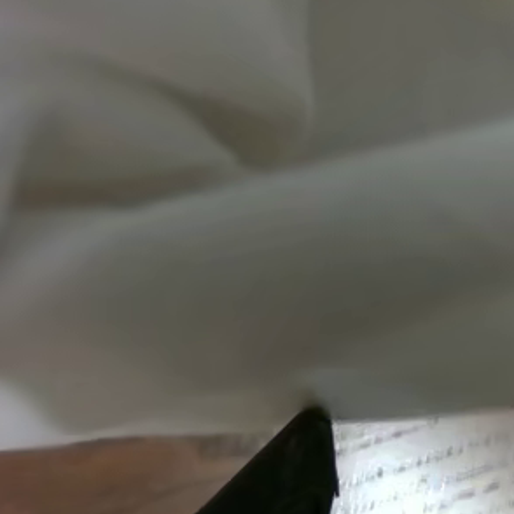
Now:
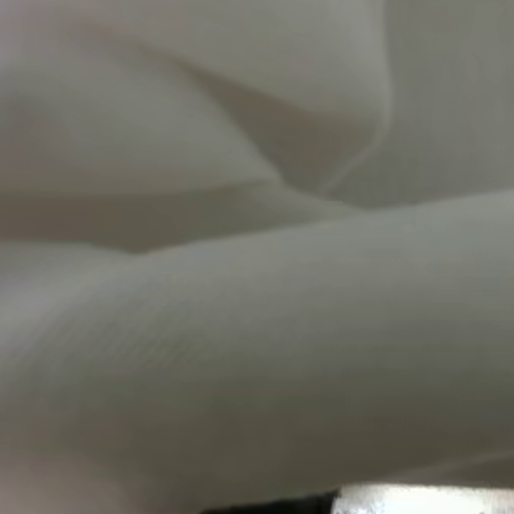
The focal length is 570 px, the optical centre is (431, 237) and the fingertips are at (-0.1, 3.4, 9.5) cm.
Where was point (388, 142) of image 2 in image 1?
[312, 127]
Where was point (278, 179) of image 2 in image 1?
[232, 159]
